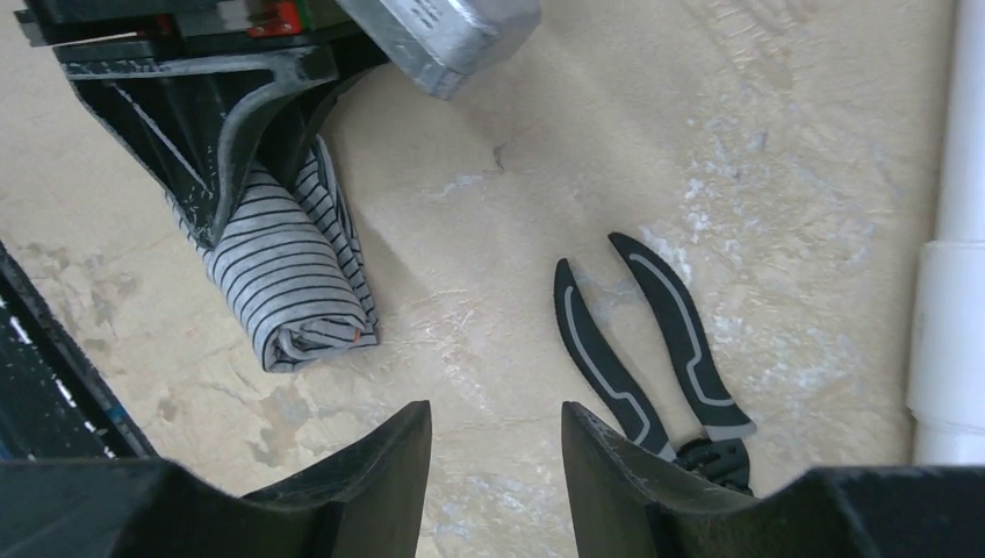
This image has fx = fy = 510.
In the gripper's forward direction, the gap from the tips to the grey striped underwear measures 74 mm.
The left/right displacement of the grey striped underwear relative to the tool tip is 86 mm left.
